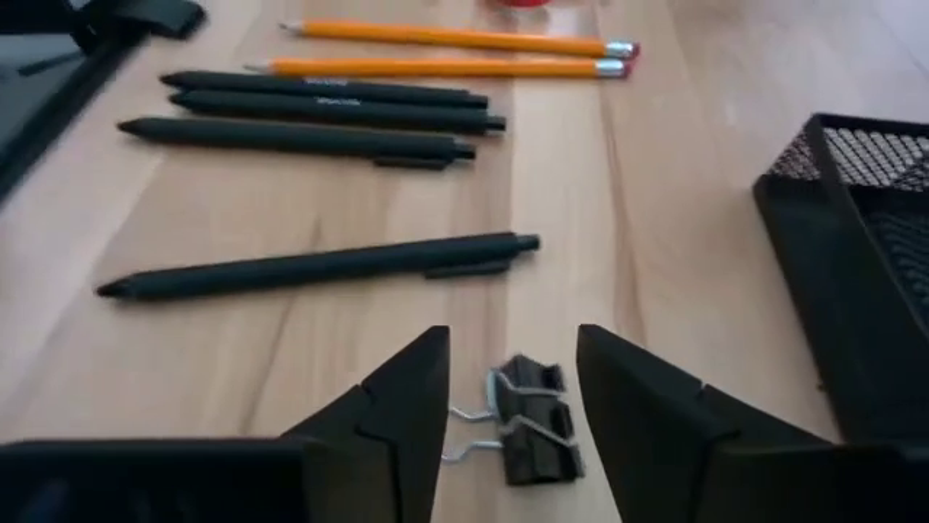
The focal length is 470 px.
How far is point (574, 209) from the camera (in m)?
0.19
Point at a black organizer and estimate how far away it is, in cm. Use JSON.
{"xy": [839, 191], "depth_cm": 15.0}
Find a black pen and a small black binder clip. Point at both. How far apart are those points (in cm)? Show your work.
Black pen: at (469, 254), depth ≈ 16.3 cm
Small black binder clip: at (527, 408), depth ≈ 13.7 cm
Gap in the image plane ≈ 4.8 cm
Depth gap = 16.3 − 13.7 = 2.6 cm
Straight-line distance = √(gap in the image plane² + depth gap²) = √(4.8² + 2.6²) = 5.5 cm
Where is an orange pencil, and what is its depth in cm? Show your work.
Pixel: (327, 29)
Edge pixels: (280, 25), (638, 51)
Span in the image = √((638 − 280)² + (51 − 25)²) = 359 px
True span ≈ 18.7 cm
Depth = focal length × true span / span in the image = 470 × 18.7 / 359 = 24.5 cm
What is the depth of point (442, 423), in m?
0.09
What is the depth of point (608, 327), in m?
0.16
